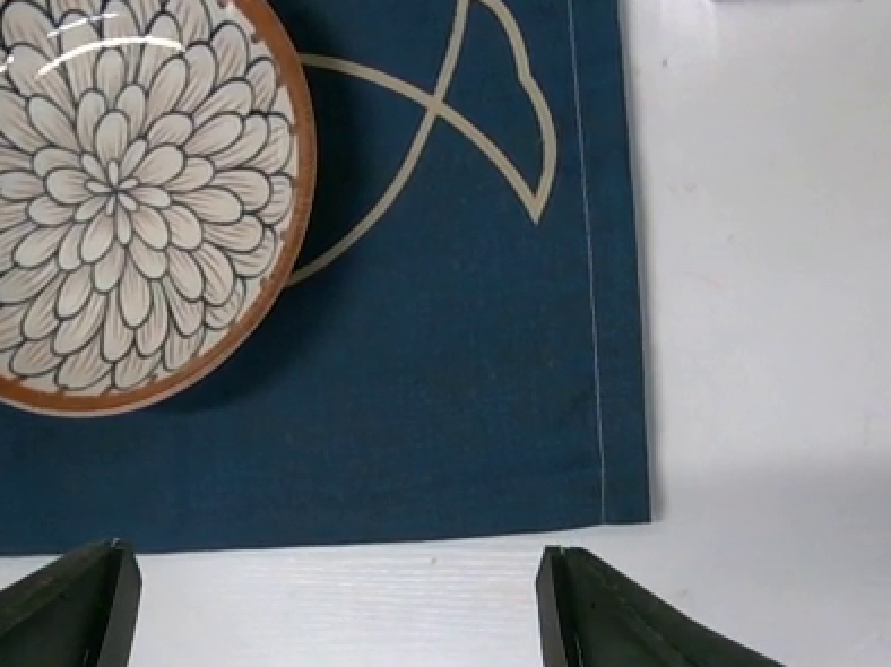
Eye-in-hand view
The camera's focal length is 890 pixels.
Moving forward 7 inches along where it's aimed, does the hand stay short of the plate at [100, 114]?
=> yes
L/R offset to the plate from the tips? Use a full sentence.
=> Lining my fingers up with the plate takes a sideways move of 4.7 inches left.
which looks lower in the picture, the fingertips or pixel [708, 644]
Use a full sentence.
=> Pixel [708, 644] is lower in the picture.
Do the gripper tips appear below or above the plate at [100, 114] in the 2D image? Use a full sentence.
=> The gripper tips appear below the plate at [100, 114] in the 2D image.
